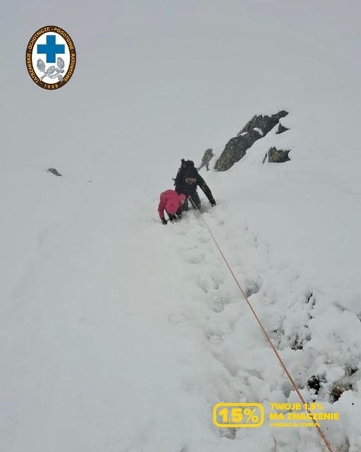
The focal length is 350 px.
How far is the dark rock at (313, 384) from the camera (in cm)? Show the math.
Edge pixels: (309, 378), (320, 388)
Real size ≈ 14.4 cm
Size in the image = sqrt((320 - 309)^2 + (388 - 378)^2) = 15 px
Distance = focal length * real size / size in the image = 350 * 14.4 / 15 = 336.0 cm
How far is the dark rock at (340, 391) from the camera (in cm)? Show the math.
Edge pixels: (331, 399), (351, 384)
Real size ≈ 23.3 cm
Size in the image = sqrt((351 - 331)^2 + (399 - 384)^2) = 25 px
Distance = focal length * real size / size in the image = 350 * 23.3 / 25 = 326.2 cm
